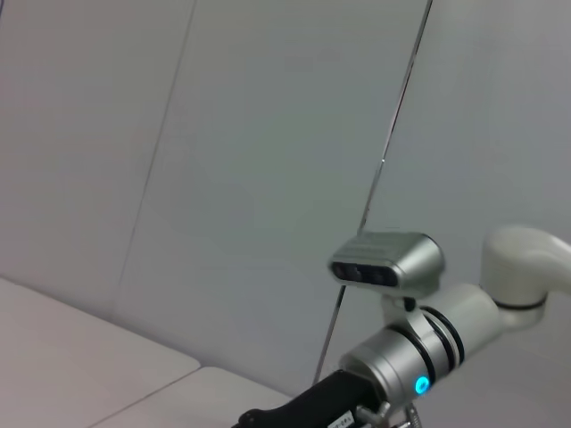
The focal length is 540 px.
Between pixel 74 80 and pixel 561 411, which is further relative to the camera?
pixel 74 80

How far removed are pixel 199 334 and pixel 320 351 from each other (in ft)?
0.665

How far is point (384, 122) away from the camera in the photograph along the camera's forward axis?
2.646 feet

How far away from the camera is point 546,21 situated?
74.5 centimetres

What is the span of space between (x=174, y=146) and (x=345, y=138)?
28.7 cm

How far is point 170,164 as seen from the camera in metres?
0.906

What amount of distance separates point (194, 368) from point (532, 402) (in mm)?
485

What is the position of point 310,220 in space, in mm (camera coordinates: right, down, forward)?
(48, 6, 838)

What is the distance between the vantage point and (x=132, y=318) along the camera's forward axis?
92.7cm

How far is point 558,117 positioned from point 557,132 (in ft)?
0.067

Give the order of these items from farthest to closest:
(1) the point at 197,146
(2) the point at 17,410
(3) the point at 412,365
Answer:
(1) the point at 197,146 > (2) the point at 17,410 > (3) the point at 412,365

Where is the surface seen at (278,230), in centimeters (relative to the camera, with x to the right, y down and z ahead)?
(-0.1, 2.2, 85.2)

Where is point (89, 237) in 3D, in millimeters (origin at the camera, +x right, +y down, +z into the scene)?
(-330, 36, 950)

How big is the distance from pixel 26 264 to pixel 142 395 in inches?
16.59

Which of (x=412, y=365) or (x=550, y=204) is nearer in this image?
(x=412, y=365)

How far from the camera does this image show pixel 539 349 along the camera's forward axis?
0.748m

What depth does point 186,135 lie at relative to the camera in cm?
89.8

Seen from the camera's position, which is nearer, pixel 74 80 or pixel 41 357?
pixel 41 357

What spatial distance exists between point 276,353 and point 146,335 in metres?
0.228

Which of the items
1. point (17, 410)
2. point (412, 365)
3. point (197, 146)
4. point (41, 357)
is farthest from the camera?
point (197, 146)

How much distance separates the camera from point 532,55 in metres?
0.750

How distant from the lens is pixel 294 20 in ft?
2.775

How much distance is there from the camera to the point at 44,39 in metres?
0.976
